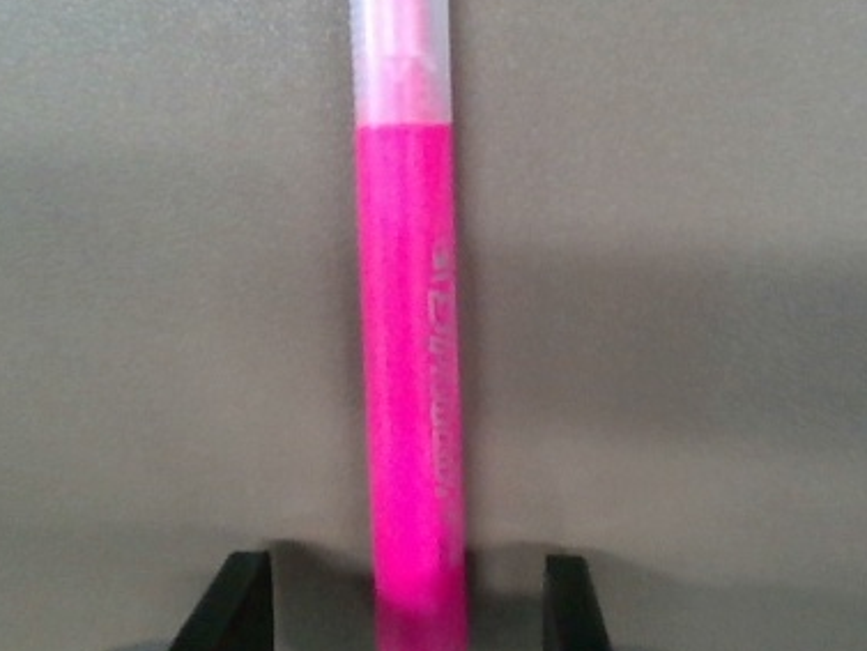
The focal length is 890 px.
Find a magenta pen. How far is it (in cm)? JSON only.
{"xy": [415, 394], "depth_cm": 14.1}
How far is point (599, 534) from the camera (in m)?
0.16
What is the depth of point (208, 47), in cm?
14.7
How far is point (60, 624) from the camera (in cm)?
16.7
